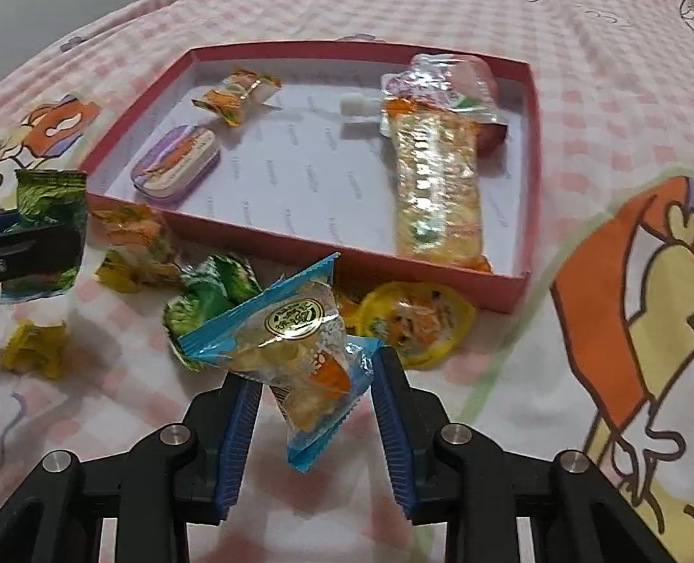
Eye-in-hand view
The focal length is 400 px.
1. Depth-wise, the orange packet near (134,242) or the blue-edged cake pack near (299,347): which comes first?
the blue-edged cake pack
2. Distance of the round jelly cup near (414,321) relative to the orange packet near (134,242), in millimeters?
140 mm
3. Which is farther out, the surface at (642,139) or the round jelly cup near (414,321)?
the surface at (642,139)
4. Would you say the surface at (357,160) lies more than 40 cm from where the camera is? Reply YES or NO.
NO
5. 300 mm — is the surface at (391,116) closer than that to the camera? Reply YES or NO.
YES
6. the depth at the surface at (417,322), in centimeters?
16.1 cm
